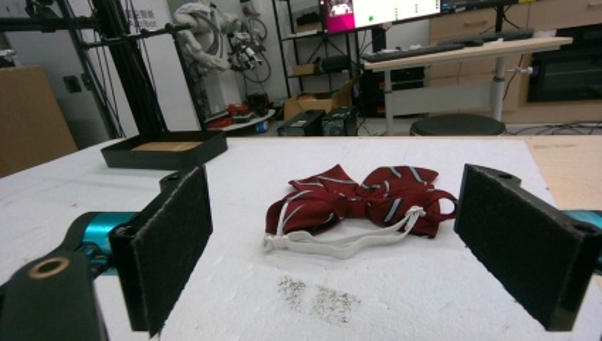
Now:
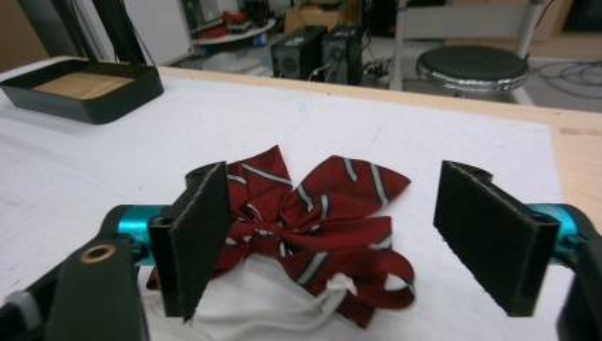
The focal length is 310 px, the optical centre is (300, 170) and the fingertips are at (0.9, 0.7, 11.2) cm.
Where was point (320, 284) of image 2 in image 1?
[400, 217]
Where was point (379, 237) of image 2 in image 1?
[431, 188]
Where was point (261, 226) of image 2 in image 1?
[351, 197]
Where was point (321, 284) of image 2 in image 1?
[401, 217]
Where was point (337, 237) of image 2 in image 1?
[403, 193]
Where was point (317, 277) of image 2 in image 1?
[397, 213]
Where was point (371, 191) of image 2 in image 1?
[413, 180]
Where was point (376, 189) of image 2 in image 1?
[416, 179]
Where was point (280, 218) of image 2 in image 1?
[359, 195]
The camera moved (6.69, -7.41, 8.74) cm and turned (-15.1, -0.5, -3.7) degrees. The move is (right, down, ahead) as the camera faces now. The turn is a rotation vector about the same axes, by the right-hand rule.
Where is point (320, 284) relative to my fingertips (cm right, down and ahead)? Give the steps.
Match in image 1: (400, 217)
Lens distortion: small
Without the rotation = (400, 217) rotated by (15.1, 0.5, 3.7) degrees = (402, 141)
Shift in y = 141 - 284 = -143 px
Pixels from centre = 141 - 170 = -29 px
Depth = (focal length · move down - pixels from centre · move ahead) / shift = (310 · (-7.41) - (-29) · 8.74) / (-143) = (-2297.1 - (-253.46)) / (-143) = -2043.64 / (-143) = 14.3 cm
Right of the camera = (x - centre x) · depth / focal length = (320 - 300) · 14.3 / 310 = 0.9 cm
Down from the camera = (y - centre y) · depth / focal length = (284 - 170) · 14.3 / 310 = 5.3 cm
Offset = (right, down, depth) - fingertips = (0.9, 5.3, 14.3) - (0.9, 0.7, 11.2) = (0.0, 4.6, 3.1) cm
Between the fingers? no
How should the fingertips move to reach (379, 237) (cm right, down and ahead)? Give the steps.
Match in image 1: (431, 188)
Lens distortion: small
Without the rotation = (431, 188) rotated by (15.1, 0.5, 3.7) degrees = (438, 114)
Shift in y = 114 - 237 = -123 px
Pixels from centre = 114 - 170 = -56 px
Depth = (focal length · move down - pixels from centre · move ahead) / shift = (310 · (-7.41) - (-56) · 8.74) / (-123) = (-2297.1 - (-489.44)) / (-123) = -1807.66 / (-123) = 14.7 cm
Right of the camera = (x - centre x) · depth / focal length = (379 - 300) · 14.7 / 310 = 3.7 cm
Down from the camera = (y - centre y) · depth / focal length = (237 - 170) · 14.7 / 310 = 3.2 cm
Offset = (right, down, depth) - fingertips = (3.7, 3.2, 14.7) - (0.9, 0.7, 11.2) = (2.8, 2.5, 3.5) cm
Between the fingers? no
